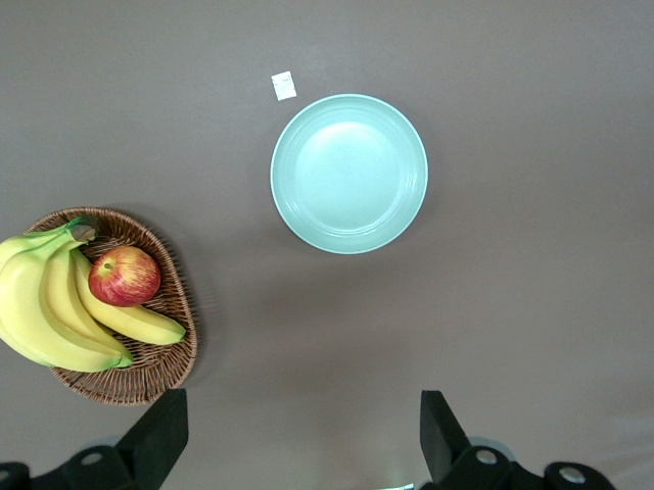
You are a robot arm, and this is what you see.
In a list sorted by increasing x-coordinate, would an object exactly at the image centre come before or after the red-yellow apple at (x=126, y=276)? after
To photograph it on a seamless paper sweep, which of the red-yellow apple at (x=126, y=276) or the mint-green plate at (x=348, y=168) would need the longer sheet? the mint-green plate
Does the red-yellow apple at (x=126, y=276) need a bigger clear spot on the shelf than the mint-green plate at (x=348, y=168) before the robot sets it down? no
To separate the red-yellow apple at (x=126, y=276) from the small white scrap at (x=282, y=82) by inserting the gripper between them, on which side of the red-yellow apple at (x=126, y=276) does it enter in the image, left or right? right
